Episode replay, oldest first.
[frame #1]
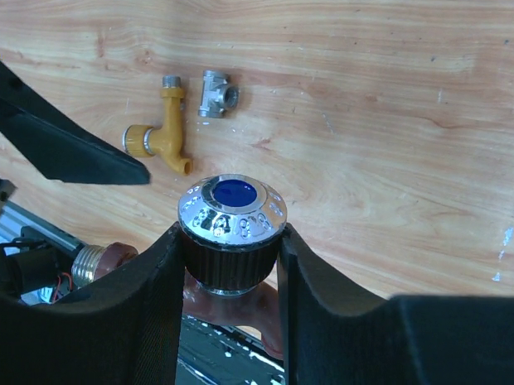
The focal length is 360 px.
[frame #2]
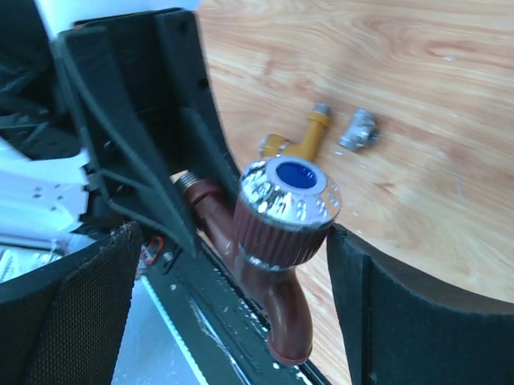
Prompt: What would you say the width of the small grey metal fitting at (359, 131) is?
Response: ~35 mm

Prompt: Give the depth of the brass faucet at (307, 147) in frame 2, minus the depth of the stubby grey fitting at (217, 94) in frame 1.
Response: 93 mm

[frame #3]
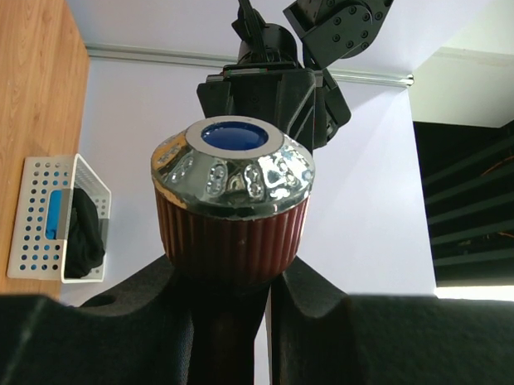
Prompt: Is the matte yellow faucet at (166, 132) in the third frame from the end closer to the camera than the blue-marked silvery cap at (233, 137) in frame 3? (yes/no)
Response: no

